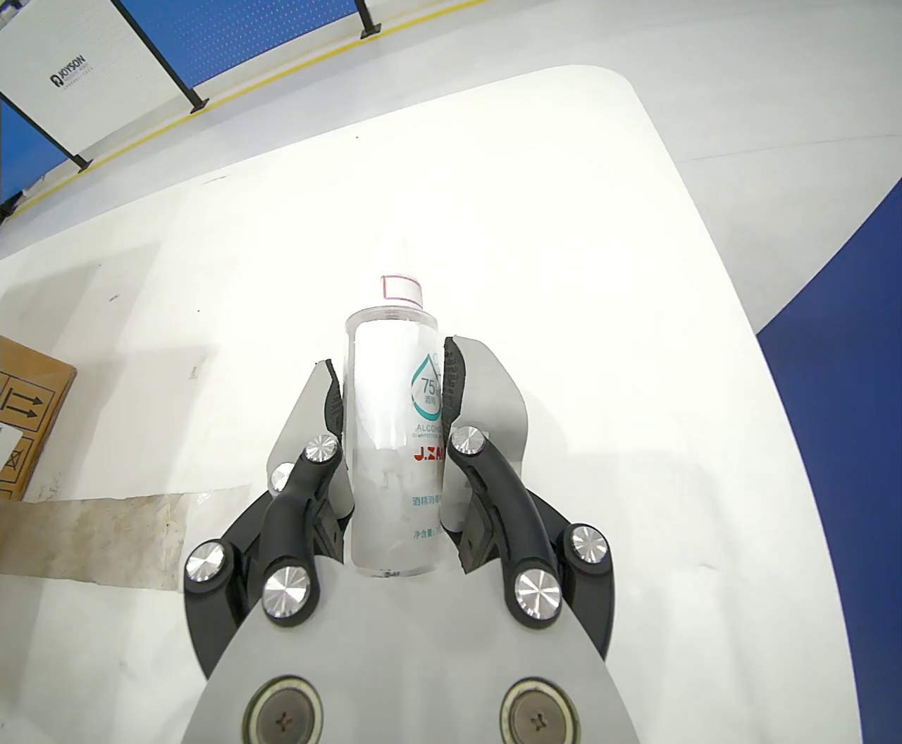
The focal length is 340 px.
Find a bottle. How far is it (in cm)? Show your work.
Pixel: (392, 365)
Edge pixels: (344, 426), (440, 424)
Apparent size = √((440 - 344)² + (426 - 424)²) = 96 px
True size ≈ 3.0 cm
Depth = focal length · true size / apparent size = 340 · 3.0 / 96 = 10.6 cm
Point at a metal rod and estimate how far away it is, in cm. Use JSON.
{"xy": [192, 96], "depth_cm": 237.6}
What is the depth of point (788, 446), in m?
0.112
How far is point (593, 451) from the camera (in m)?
0.132
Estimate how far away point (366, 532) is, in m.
0.099
